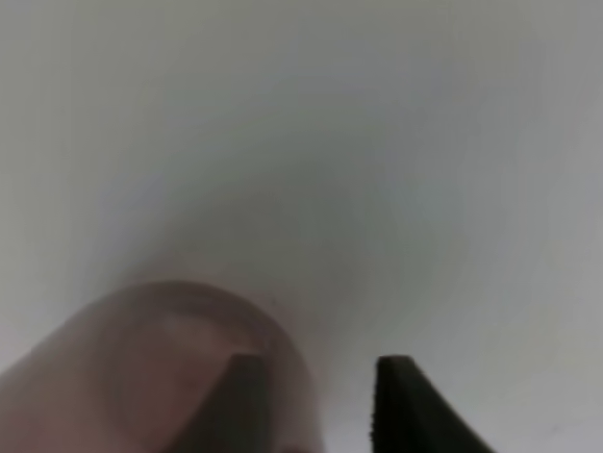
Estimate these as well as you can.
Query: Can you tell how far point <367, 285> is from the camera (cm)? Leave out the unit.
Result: 16.5
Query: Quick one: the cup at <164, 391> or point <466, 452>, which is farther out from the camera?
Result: cup at <164, 391>
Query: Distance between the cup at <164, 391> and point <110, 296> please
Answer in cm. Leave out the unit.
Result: 2.9
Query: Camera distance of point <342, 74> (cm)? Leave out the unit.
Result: 15.7
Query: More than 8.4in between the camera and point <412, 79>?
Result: no
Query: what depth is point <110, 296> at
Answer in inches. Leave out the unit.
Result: 6.7
